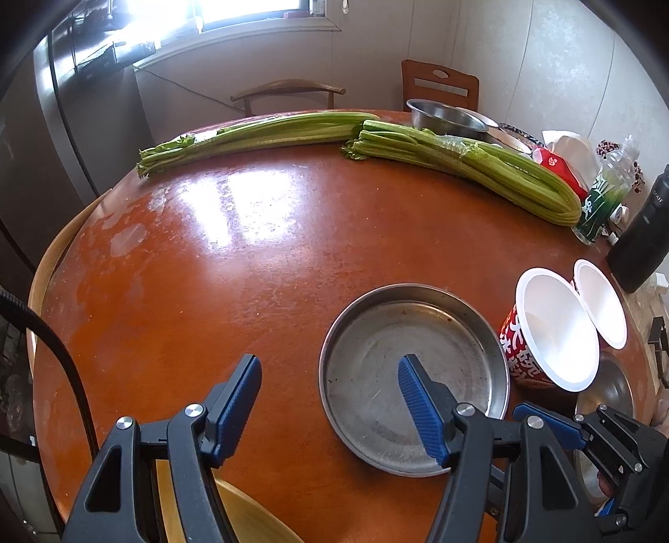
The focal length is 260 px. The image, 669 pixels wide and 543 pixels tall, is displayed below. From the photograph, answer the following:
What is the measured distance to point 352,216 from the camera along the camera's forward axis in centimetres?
26.5

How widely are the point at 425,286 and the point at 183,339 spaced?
0.198 metres

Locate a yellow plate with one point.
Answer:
[251, 518]

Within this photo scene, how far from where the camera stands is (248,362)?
108 mm

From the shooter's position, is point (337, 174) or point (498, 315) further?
point (337, 174)

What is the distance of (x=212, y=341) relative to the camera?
18.2 centimetres

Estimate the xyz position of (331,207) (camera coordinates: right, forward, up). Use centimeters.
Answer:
(-0.1, 27.2, 9.2)

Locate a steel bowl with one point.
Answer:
(448, 117)

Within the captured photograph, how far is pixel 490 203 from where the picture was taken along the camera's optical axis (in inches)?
11.93

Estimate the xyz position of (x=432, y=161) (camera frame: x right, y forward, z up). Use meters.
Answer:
(0.149, 0.324, 0.194)

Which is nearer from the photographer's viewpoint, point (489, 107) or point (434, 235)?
point (434, 235)

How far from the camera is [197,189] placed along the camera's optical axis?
0.966ft

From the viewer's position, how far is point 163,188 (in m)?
0.303

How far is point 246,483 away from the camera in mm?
126

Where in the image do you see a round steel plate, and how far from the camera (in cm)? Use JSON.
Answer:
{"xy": [376, 376], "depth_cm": 17.1}

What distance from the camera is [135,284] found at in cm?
20.7

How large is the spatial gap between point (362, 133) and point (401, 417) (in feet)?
1.182

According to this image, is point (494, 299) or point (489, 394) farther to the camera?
point (494, 299)

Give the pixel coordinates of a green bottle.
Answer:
(602, 196)

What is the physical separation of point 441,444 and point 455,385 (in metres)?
0.119

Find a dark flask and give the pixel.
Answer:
[644, 238]
